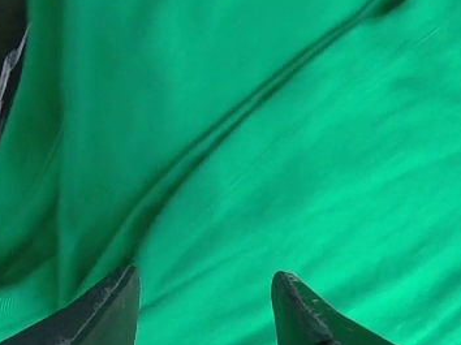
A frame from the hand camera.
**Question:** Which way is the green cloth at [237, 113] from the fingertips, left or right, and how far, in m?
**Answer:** right 0.010m

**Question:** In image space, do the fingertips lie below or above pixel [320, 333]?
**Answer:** above

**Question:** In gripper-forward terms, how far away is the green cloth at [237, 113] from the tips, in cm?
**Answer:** 5.4cm

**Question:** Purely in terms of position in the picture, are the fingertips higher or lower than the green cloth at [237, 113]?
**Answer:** lower

